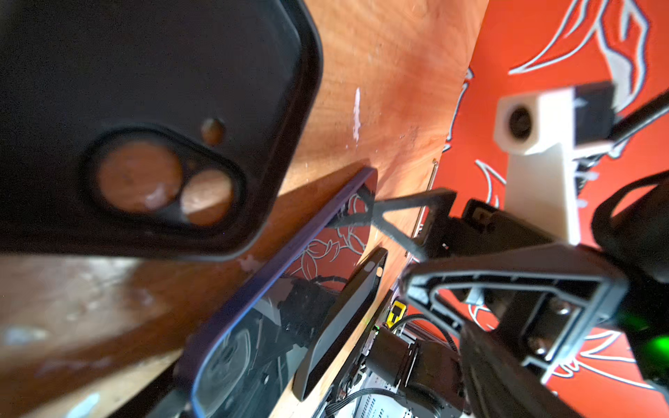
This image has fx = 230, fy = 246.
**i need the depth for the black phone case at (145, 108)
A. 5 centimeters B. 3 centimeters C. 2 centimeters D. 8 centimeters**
A

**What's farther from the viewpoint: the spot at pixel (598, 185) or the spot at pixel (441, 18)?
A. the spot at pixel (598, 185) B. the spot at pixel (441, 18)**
A

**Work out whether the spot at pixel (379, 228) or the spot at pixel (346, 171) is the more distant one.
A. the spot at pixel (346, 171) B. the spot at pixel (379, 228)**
B

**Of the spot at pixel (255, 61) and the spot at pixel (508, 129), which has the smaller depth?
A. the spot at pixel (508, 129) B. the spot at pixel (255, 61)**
B

